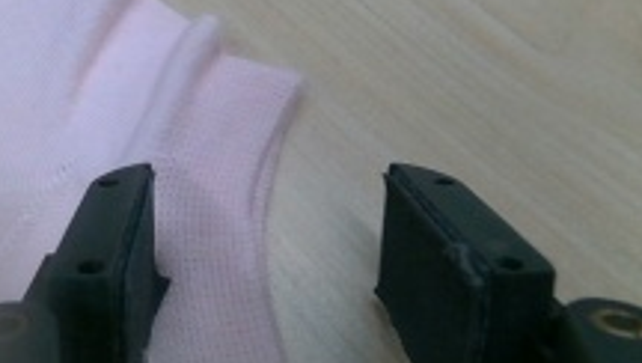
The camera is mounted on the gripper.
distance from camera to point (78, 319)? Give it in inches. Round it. 3 in
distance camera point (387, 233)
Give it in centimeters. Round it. 9 cm
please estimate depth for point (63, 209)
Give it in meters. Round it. 0.10 m
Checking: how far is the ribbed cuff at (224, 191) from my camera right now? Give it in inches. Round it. 5 in
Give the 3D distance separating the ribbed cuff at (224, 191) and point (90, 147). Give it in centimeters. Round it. 3 cm
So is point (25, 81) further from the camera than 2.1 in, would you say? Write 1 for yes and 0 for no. 1
